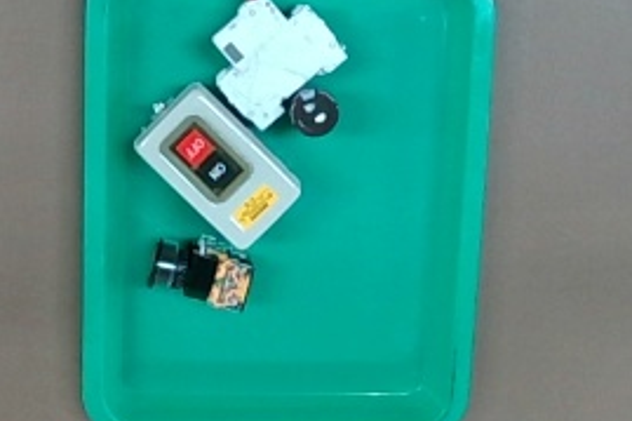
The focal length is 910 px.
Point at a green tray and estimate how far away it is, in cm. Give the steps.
Pixel: (351, 344)
Edge pixels: (85, 193), (479, 205)
Size in pixels = √((479 - 85)² + (205 - 193)²) = 394 px
Physical size ≈ 26.0 cm
Distance = focal length × physical size / size in pixels = 910 × 26.0 / 394 = 60.1 cm
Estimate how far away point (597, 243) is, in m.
0.644
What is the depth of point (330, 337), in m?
0.639
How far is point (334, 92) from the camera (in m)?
0.614
